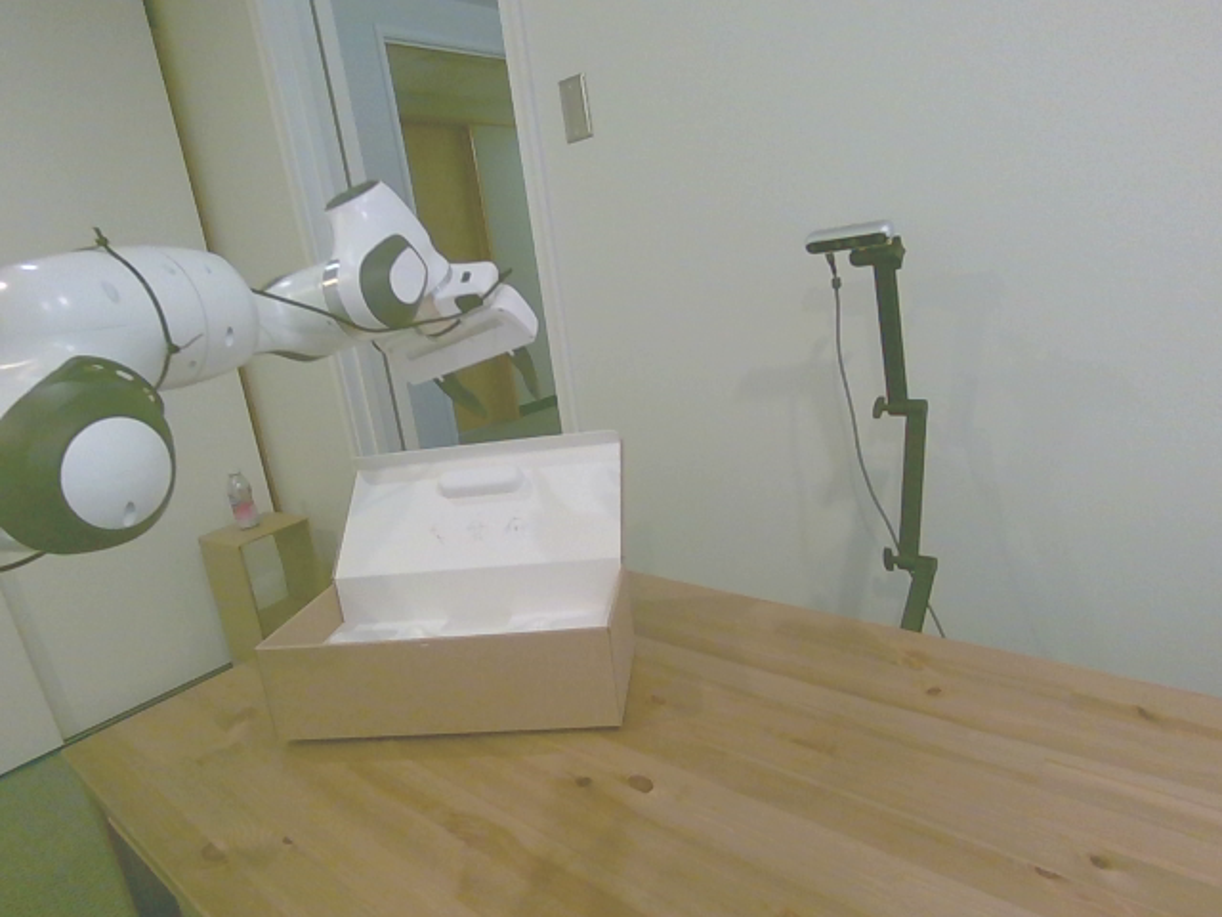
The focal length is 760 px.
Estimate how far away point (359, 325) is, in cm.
78.3
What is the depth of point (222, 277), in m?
0.58
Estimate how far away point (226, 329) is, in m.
0.58
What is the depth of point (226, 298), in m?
0.58
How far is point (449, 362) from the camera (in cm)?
96.7
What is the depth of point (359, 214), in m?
0.79
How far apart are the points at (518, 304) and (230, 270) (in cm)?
36.8
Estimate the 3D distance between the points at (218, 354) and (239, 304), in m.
0.04
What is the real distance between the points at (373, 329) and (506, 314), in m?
0.18
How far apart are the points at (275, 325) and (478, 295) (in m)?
0.22
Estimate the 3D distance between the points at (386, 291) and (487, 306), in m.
0.15
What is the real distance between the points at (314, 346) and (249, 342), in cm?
20.9
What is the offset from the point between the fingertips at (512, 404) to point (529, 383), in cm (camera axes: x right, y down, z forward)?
2.8, -2.5, -4.3
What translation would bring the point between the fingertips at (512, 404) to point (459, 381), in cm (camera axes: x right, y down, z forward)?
-6.7, -2.8, -3.6
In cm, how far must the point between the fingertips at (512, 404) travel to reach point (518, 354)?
9.9
